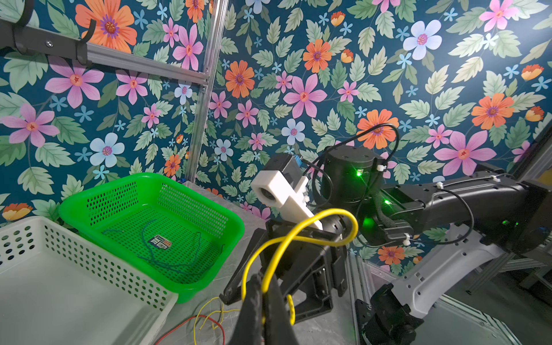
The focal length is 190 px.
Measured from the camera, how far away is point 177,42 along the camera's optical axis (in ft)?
1.866

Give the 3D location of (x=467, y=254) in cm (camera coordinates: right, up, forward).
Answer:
(36.7, -13.7, 35.1)

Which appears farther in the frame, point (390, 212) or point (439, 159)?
point (439, 159)

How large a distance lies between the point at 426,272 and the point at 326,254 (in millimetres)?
345

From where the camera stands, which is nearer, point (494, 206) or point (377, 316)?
point (494, 206)

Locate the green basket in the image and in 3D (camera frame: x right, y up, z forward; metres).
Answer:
(149, 185), at (-0.376, -0.037, 0.619)

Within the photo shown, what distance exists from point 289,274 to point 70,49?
1.586 ft

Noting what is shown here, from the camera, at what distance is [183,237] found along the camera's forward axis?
580mm

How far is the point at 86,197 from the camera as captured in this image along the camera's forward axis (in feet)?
1.503

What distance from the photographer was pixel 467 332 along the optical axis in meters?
0.609

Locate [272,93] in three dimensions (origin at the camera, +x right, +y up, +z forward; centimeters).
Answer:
(2.2, 27.3, 70.5)

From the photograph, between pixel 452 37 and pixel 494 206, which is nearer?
pixel 494 206

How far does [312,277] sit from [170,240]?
493 millimetres

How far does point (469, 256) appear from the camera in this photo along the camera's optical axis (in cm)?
34.9

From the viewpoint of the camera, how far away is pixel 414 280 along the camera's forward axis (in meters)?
0.398

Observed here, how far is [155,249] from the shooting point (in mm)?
515

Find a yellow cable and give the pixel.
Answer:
[301,226]

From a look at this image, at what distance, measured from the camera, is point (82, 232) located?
39.1 centimetres

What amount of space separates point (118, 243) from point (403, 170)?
87.3 cm
